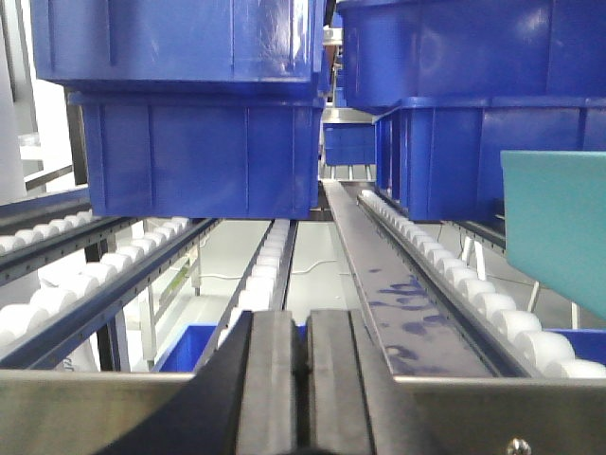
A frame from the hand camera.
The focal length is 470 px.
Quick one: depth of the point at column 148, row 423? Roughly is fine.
The distance from the camera to the point at column 148, row 423 is 7 cm.
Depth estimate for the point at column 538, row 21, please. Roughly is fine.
Measured from the camera, the point at column 538, row 21 is 67 cm away.
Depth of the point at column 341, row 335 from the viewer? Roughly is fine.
The distance between the camera and the point at column 341, row 335 comes out to 10 cm.
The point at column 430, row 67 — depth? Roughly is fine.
As far as I can tell, the point at column 430, row 67 is 71 cm from the camera.
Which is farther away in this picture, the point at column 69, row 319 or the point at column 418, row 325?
Between the point at column 418, row 325 and the point at column 69, row 319, the one that lies farther from the camera is the point at column 69, row 319.
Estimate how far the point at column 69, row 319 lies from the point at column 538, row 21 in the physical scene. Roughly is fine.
The distance separating the point at column 538, row 21 and the point at column 69, row 319 is roughly 70 cm.
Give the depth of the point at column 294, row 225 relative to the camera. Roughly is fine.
Along the camera's viewing axis, the point at column 294, row 225 is 66 cm out.
